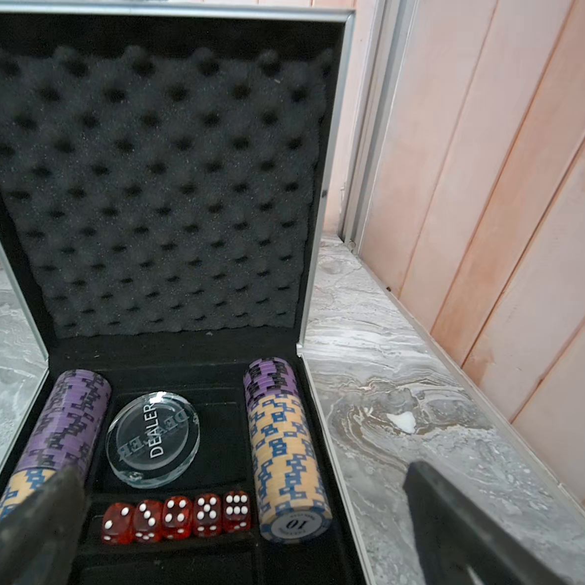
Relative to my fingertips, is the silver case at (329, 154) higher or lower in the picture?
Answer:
Higher
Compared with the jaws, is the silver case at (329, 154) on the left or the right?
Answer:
right
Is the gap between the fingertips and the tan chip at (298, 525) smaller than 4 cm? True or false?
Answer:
False
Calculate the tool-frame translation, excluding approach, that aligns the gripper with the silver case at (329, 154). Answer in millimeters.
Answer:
right by 47; up by 69
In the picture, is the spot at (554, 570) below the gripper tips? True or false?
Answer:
True
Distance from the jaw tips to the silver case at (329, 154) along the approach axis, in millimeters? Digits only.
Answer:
153
